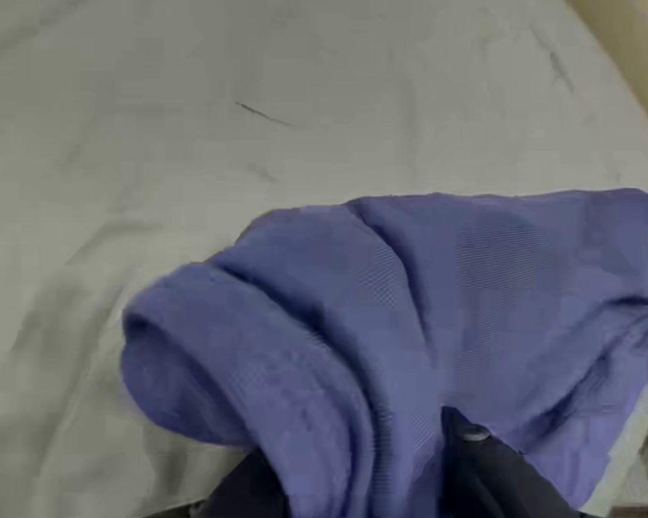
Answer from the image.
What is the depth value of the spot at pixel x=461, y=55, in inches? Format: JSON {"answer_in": 9.4}
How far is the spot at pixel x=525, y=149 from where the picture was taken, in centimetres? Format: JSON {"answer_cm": 23.6}
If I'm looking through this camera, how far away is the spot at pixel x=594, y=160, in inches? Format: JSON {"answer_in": 12.7}
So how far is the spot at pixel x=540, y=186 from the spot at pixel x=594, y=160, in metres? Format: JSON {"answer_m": 0.177}
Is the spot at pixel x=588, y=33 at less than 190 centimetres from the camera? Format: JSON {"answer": true}
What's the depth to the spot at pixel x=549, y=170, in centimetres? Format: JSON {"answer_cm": 24.7}
